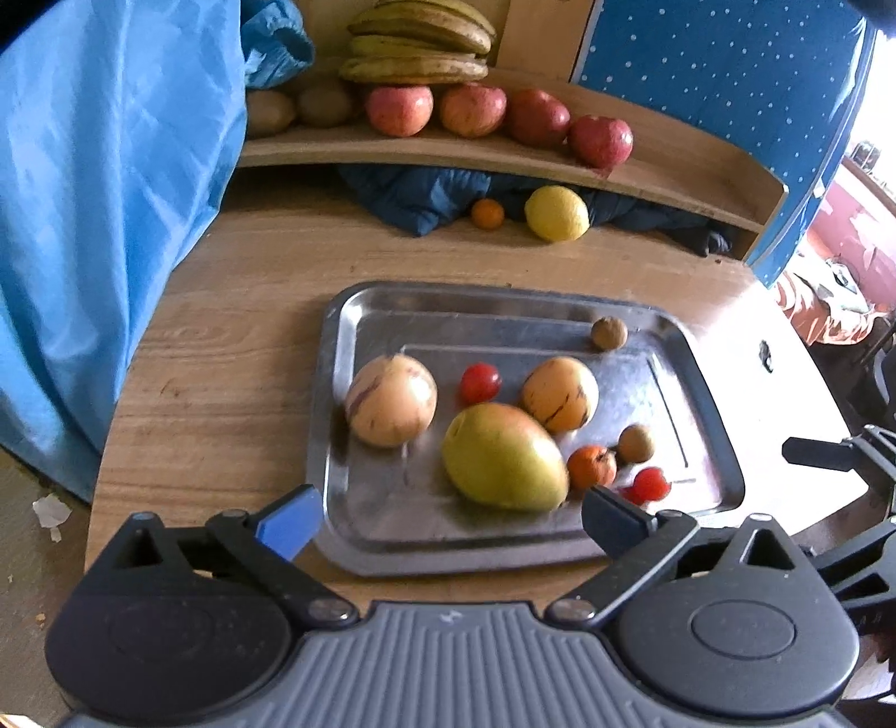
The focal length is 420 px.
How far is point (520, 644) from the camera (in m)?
0.050
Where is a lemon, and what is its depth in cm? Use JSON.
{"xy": [555, 210], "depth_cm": 35.5}
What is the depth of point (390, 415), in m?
0.212
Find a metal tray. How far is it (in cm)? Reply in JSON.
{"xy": [396, 517], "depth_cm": 21.5}
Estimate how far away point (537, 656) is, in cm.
4.7
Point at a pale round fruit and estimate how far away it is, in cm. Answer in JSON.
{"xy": [390, 400], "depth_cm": 21.1}
